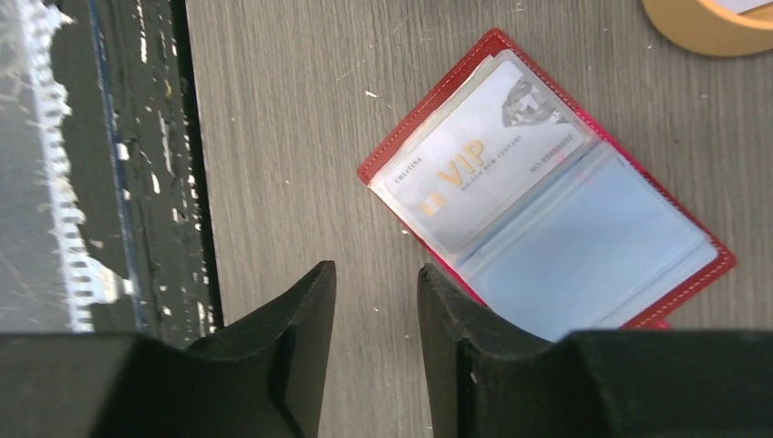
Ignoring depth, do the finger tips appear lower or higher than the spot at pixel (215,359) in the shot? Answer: higher
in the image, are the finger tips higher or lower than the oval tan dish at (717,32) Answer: lower
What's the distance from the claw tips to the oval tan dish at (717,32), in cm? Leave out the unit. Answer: 16.2
